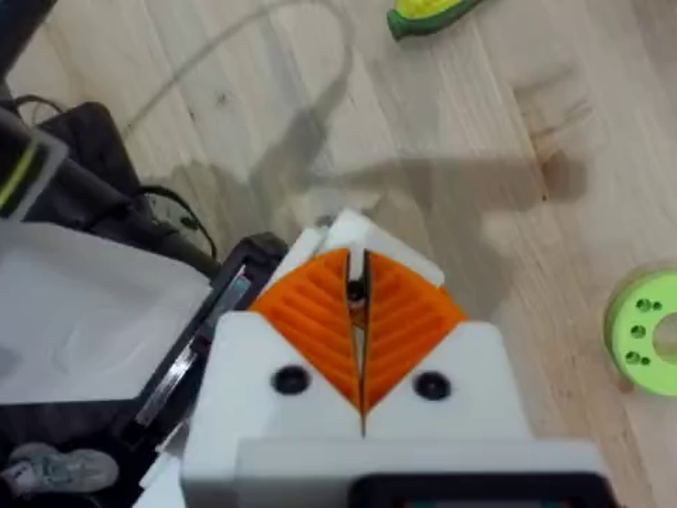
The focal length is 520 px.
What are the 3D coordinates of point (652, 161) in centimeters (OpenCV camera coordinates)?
(22.2, -6.6, 35.8)

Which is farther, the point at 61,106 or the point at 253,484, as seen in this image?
the point at 61,106

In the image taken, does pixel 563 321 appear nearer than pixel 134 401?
No

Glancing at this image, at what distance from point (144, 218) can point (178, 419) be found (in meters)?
0.089

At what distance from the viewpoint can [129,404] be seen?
21.4cm

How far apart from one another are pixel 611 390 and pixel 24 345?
15.09 inches

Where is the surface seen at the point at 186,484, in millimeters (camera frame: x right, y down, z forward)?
(-30, 46, 103)

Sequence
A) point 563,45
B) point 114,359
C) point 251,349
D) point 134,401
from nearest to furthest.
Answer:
point 251,349
point 114,359
point 134,401
point 563,45

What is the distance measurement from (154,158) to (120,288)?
0.833 ft

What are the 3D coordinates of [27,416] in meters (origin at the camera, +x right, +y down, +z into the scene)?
(-0.870, 0.457, 1.473)

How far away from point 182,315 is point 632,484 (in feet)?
1.231

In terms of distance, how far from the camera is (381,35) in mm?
371

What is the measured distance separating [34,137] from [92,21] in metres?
0.340

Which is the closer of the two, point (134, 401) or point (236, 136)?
point (134, 401)

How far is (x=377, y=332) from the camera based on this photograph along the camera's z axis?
0.141 metres

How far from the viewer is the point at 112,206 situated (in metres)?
0.226

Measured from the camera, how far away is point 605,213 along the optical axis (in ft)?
1.203

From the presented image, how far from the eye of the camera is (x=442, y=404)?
0.117m

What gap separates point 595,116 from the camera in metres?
0.359

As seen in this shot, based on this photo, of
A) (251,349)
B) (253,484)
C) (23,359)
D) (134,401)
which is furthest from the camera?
(134,401)

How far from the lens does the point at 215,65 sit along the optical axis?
391 millimetres

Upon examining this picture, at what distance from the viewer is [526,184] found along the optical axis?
371 millimetres

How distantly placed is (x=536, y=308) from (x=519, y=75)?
170 millimetres
